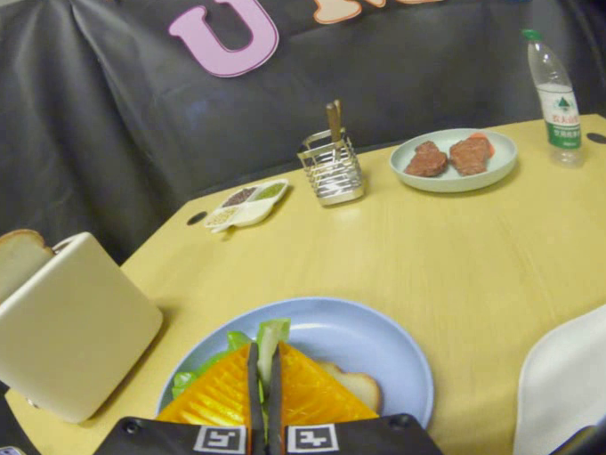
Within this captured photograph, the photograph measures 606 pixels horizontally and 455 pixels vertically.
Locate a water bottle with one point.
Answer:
(554, 100)

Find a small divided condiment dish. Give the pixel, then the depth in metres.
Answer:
(246, 207), 0.542 metres

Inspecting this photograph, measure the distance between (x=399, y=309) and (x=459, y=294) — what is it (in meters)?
0.054

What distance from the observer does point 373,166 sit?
51.8 cm

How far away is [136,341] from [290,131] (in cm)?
67.0

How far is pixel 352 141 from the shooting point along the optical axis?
2.337 feet

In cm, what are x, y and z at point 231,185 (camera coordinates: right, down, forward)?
(-22.3, -15.3, 89.5)

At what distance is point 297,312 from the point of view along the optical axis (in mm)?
234

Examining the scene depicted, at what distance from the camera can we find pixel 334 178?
1.418 ft

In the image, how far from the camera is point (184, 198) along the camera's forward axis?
0.964m

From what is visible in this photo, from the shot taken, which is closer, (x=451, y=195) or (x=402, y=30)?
(x=451, y=195)

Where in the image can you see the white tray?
(583,378)

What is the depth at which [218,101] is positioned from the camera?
28.90 inches

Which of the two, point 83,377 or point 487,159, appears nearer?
point 83,377

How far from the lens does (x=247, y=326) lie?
234 mm

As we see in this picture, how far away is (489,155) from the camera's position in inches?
14.83

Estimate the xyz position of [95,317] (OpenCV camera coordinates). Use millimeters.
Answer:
(-212, 107, 232)

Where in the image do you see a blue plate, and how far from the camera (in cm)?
(379, 340), 19.1 cm

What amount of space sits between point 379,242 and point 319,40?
1.939ft

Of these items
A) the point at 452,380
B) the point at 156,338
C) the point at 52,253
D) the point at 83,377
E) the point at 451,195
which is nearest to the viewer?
the point at 452,380

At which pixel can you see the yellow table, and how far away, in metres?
(476, 249), 0.251 metres

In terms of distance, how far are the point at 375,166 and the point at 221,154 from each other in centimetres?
51.4

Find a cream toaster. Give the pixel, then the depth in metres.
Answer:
(71, 331), 0.202 metres
